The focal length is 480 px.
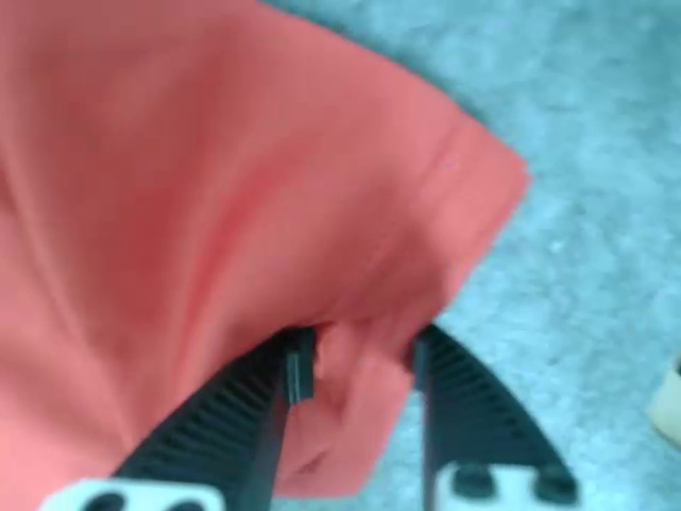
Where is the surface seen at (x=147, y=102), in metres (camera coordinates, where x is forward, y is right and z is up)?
(0.098, -0.039, 0.031)

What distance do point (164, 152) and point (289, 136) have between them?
0.089 feet

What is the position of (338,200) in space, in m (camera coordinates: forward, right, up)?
(0.107, 0.000, 0.012)

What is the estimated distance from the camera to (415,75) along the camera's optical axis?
0.322 feet

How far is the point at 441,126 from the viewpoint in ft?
0.33

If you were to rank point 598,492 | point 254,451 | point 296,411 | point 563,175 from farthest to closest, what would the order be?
point 598,492
point 296,411
point 563,175
point 254,451

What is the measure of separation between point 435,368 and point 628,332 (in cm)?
5.8

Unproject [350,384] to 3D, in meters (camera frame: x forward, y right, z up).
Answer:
(0.123, 0.003, -0.033)

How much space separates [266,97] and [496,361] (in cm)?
8.8

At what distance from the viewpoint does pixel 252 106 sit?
0.10 metres

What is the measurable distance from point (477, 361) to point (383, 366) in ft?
0.08

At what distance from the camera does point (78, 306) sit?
114mm

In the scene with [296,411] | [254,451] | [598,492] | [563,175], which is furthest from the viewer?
[598,492]

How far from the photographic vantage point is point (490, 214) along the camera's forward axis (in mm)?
107

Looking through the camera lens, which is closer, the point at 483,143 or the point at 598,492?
the point at 483,143

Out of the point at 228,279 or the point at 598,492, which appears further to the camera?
the point at 598,492

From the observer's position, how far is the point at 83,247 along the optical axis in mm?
109

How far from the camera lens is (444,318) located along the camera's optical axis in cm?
12.0

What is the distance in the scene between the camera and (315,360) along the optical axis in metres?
0.12

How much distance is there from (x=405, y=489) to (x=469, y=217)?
90mm

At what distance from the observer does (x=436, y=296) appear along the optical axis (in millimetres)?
115

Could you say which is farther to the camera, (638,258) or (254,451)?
(638,258)

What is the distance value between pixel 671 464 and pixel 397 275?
0.361ft
